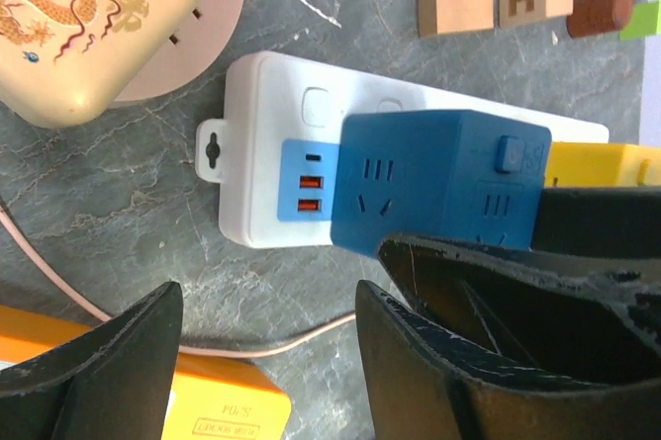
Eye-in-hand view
The gripper is, relative to the yellow adapter seen at (588, 165) in this image, on the left.
With respect to the white plug seen at (264, 147), the yellow adapter seen at (588, 165) is positioned to the right in the frame.
